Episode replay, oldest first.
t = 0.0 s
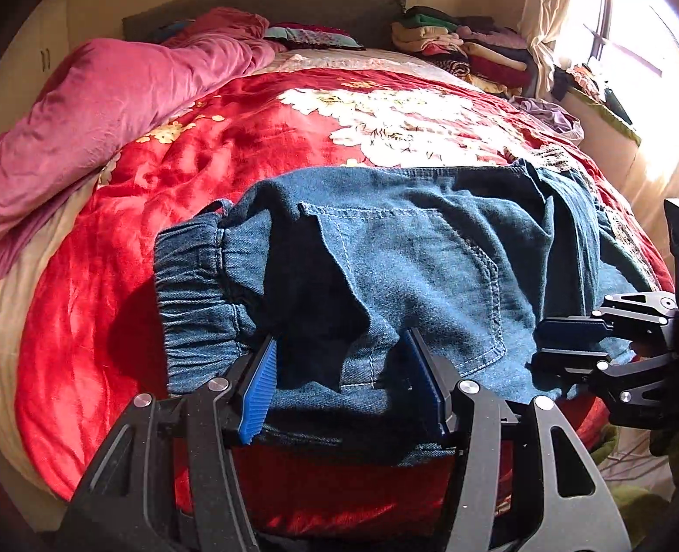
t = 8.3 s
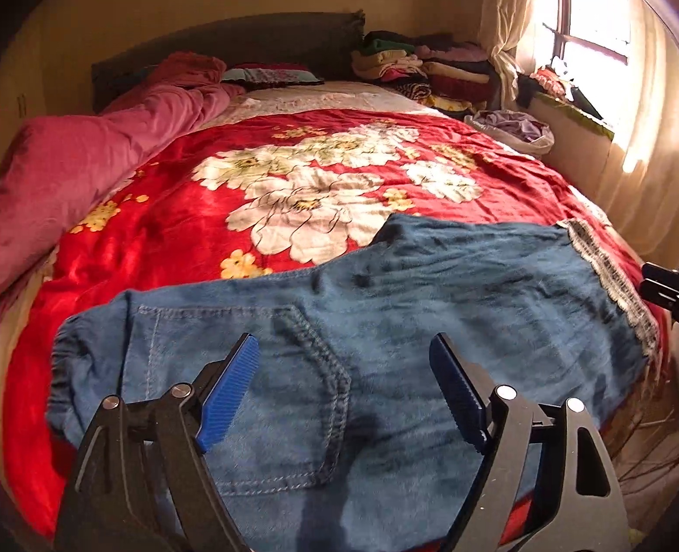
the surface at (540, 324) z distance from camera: 0.158 m
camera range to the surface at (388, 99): 0.907 m
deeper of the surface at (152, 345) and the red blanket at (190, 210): the red blanket at (190, 210)
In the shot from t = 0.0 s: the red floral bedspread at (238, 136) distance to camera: 0.244 m
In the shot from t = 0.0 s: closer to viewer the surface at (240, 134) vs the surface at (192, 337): the surface at (192, 337)
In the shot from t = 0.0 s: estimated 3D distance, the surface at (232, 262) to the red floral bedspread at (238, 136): 0.209 m
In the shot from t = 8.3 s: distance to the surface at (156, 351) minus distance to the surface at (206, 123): -0.529 m
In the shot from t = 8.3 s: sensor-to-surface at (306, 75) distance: 1.270 m
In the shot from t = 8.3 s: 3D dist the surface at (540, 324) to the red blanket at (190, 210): 0.325 m
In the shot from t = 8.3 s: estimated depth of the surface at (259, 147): 0.378 m
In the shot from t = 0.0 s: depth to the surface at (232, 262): 0.105 m
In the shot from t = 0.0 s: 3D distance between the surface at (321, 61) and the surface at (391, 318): 1.010 m
